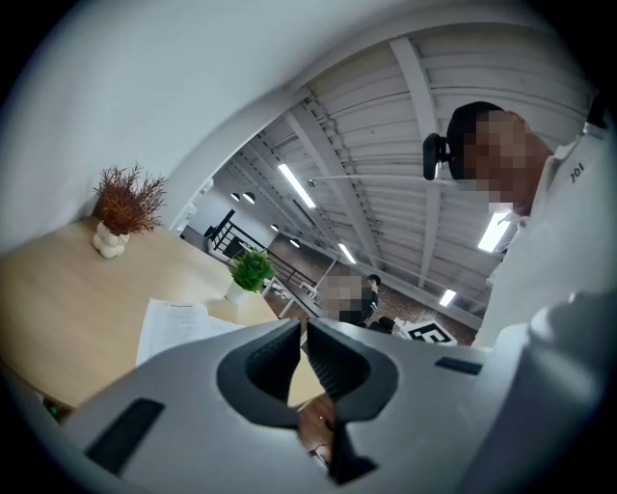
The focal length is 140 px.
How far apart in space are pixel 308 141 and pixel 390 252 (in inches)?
133.42

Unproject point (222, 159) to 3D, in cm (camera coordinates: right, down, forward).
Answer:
(-82.4, -83.3, 115.5)

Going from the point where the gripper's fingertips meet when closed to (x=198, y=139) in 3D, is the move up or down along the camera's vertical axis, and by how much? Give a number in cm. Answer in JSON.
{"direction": "up", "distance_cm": 87.6}

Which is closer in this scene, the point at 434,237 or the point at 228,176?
the point at 434,237

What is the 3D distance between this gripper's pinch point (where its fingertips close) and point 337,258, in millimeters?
4851

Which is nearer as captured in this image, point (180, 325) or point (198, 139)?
point (180, 325)

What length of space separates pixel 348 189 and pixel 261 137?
8.075 feet

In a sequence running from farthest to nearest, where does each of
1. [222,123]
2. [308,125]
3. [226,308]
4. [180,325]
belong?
1. [308,125]
2. [222,123]
3. [226,308]
4. [180,325]

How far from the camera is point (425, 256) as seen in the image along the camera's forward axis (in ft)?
8.19

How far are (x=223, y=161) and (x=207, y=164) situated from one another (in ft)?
0.53

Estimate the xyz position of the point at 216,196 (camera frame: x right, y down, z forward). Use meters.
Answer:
(-3.318, -1.817, 4.607)

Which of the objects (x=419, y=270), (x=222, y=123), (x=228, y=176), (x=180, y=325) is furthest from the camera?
(x=228, y=176)

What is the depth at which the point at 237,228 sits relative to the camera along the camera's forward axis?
3766 millimetres

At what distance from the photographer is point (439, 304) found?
3.19 m

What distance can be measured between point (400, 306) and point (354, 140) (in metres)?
4.45

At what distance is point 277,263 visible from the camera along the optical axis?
16.631 ft

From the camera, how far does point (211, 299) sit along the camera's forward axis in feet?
1.67

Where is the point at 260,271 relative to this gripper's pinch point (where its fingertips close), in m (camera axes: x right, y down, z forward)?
(-0.217, 0.057, 0.506)

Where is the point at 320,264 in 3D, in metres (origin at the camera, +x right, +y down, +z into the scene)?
(0.419, 0.632, 4.971)

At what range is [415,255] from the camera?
304.7cm

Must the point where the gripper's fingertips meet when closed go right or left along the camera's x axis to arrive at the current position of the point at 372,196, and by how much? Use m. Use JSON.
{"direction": "right", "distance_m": 1.221}

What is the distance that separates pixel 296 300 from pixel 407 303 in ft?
12.53

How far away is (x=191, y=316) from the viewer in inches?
11.90

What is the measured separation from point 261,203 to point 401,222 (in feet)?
15.02

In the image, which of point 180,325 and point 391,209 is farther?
point 391,209

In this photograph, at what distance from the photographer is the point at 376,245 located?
3.93 m

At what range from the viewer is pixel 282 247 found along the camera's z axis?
544.9cm
